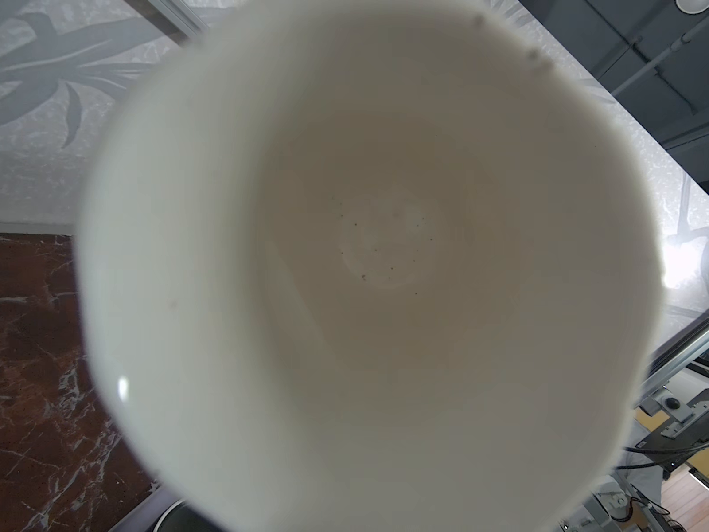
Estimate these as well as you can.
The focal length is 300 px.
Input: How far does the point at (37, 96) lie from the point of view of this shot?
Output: I'd estimate 413 mm.
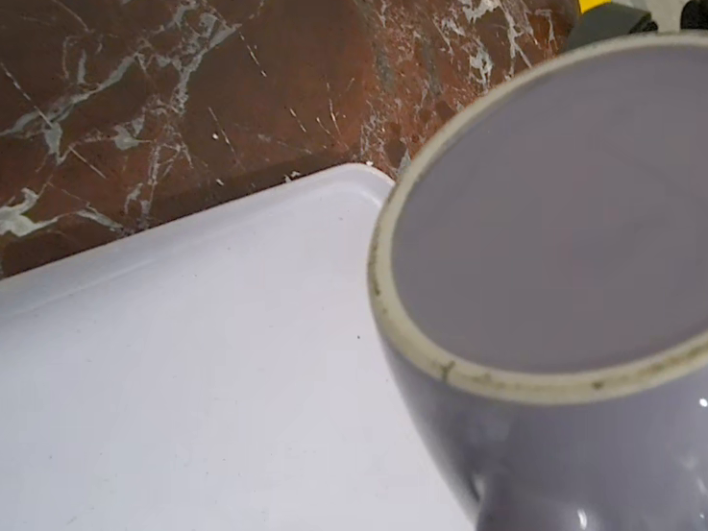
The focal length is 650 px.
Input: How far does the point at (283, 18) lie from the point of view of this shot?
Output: I'd estimate 326 mm.
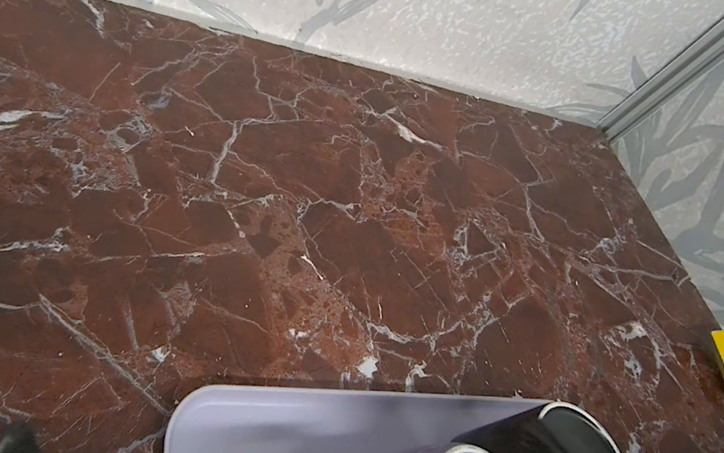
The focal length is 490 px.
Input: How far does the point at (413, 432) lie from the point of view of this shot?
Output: I'd estimate 425 mm.
